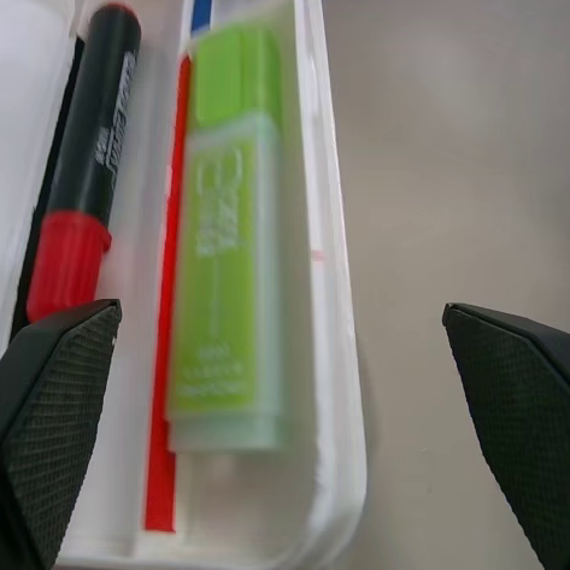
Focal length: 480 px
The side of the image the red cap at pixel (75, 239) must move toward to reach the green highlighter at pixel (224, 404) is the right.
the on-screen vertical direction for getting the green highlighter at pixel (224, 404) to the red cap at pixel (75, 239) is up
